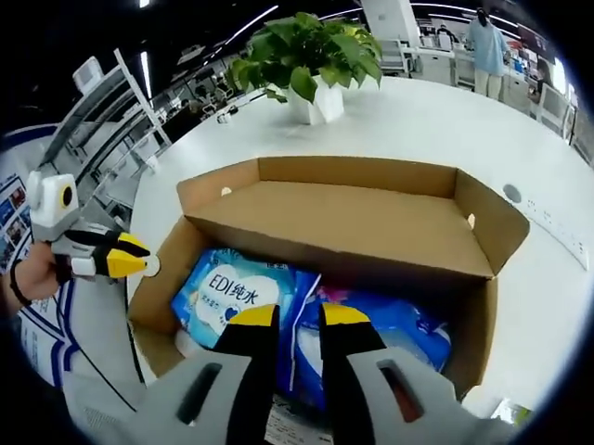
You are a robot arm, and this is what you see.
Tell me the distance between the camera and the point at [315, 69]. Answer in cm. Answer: Seen from the camera, the point at [315, 69] lies at a depth of 30.6 cm.
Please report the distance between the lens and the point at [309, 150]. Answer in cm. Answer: Measured from the camera, the point at [309, 150] is 37.7 cm away.
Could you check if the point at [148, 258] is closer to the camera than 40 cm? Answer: yes
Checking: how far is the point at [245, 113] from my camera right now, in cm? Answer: The point at [245, 113] appears at a camera distance of 80.6 cm.
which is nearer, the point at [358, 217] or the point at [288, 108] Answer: When the point at [358, 217] and the point at [288, 108] are compared by distance to the camera, the closer is the point at [358, 217].
